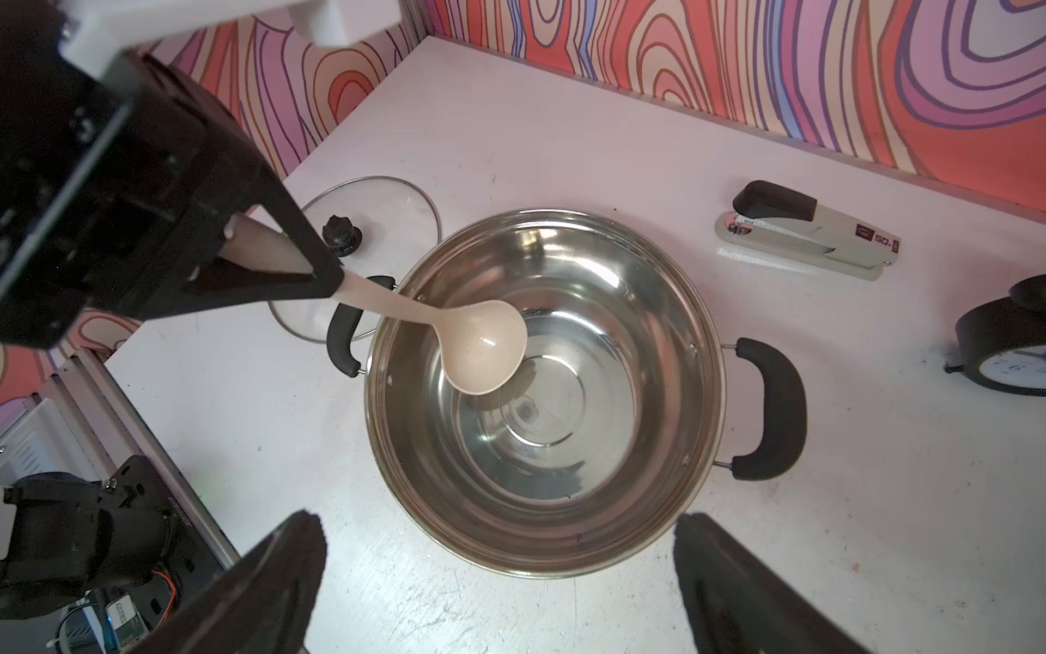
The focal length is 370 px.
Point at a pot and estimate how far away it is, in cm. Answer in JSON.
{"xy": [546, 475], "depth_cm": 34.8}
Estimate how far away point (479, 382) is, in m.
0.365
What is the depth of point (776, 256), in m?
0.398
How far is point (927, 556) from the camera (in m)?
0.281
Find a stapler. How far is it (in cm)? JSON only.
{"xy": [779, 223], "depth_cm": 36.8}
